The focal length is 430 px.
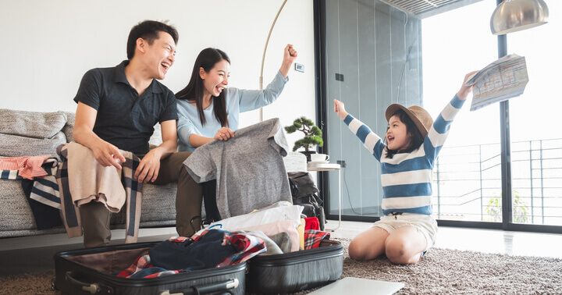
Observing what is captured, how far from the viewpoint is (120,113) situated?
183cm

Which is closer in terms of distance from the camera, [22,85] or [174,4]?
[22,85]

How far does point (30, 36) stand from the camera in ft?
8.44

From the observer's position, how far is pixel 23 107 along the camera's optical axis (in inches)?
100

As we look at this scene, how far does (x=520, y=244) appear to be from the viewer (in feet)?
7.41

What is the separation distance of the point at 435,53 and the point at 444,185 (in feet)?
3.44

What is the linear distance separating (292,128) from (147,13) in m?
1.35

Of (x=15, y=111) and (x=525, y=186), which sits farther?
(x=525, y=186)

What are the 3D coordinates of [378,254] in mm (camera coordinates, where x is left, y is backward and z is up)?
(-421, -1834, -458)

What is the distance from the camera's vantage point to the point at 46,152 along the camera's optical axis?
85.3 inches

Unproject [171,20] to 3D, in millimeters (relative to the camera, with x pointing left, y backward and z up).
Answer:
(833, -3242, 964)

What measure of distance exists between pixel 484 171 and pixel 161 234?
239 cm

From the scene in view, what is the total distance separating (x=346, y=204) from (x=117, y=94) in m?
2.74

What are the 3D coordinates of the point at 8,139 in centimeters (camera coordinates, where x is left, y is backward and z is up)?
(135, -212, 4)

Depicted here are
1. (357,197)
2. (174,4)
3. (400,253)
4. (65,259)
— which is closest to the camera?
(65,259)

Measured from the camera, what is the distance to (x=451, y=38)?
331 centimetres

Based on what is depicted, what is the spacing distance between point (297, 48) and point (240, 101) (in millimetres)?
2074

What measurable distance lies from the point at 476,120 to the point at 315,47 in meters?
1.88

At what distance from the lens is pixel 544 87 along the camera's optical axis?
2.91 m

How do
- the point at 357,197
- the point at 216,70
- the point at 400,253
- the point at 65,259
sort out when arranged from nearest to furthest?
the point at 65,259, the point at 400,253, the point at 216,70, the point at 357,197

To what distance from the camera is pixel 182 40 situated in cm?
330

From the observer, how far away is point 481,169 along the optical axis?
3.15m

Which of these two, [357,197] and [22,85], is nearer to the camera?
[22,85]
